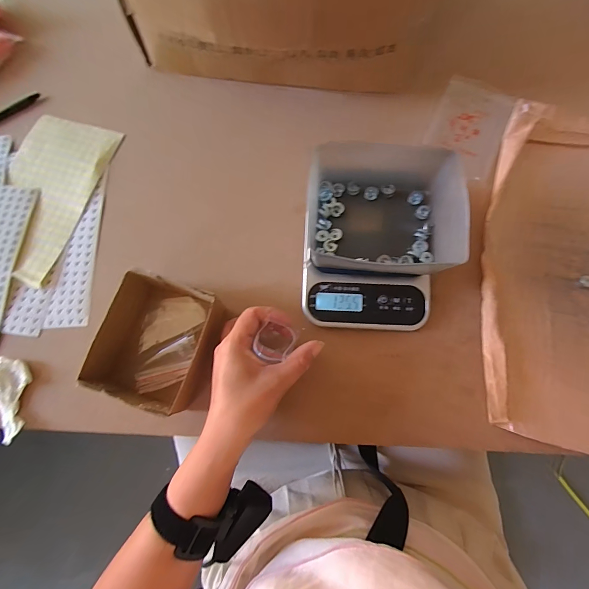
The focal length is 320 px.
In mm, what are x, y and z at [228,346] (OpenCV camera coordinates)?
(-60, 47, 293)

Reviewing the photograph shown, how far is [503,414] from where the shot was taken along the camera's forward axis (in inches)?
13.32

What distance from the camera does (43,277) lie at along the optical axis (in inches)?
15.68

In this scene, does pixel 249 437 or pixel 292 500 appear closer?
pixel 249 437

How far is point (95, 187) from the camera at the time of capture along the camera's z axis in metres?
0.431

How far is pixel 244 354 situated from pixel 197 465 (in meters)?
0.100

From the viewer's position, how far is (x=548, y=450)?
1.116 feet

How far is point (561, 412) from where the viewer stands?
0.354m

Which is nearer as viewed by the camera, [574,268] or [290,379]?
[290,379]

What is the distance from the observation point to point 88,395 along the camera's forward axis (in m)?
0.372

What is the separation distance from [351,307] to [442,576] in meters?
0.269

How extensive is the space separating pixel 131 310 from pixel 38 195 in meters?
0.227

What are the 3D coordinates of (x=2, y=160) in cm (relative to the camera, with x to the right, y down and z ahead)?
(-40.4, -18.6, 44.5)

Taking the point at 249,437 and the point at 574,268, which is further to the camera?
the point at 574,268

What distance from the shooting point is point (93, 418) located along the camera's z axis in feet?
1.191

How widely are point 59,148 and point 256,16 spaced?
308 millimetres

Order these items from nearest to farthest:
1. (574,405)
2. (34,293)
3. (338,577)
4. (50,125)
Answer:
(338,577) → (574,405) → (34,293) → (50,125)

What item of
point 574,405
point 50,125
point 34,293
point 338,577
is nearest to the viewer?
point 338,577

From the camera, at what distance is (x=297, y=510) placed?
36.8cm

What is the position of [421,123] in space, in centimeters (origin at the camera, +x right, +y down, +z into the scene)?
(18.1, -24.4, 45.8)

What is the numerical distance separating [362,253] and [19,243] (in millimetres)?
433

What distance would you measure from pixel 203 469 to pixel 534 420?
13.57 inches

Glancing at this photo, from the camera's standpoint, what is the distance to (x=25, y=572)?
44.23 inches
